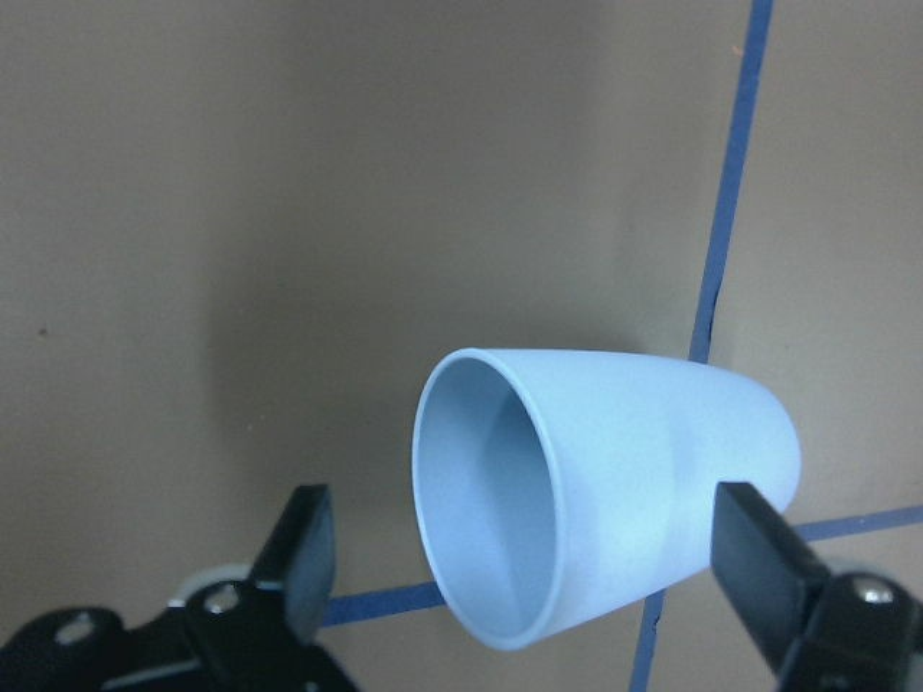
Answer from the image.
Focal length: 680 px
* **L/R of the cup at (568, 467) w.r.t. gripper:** right
